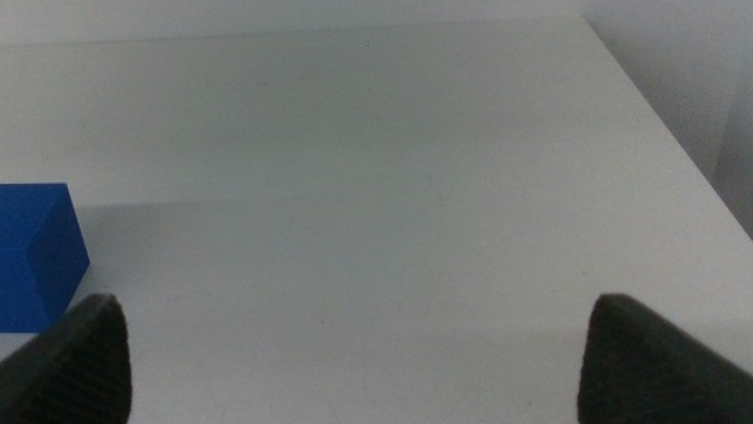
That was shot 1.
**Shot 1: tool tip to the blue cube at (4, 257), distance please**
239 millimeters

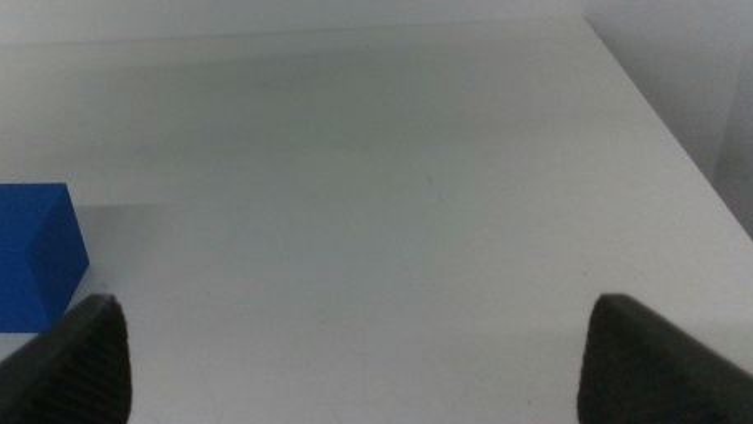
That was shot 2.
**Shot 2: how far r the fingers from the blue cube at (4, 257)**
239 millimeters

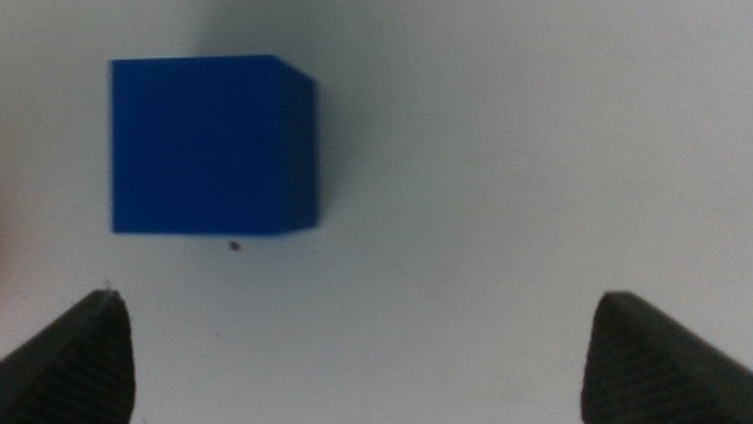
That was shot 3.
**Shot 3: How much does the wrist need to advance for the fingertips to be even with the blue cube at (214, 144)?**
92 millimeters

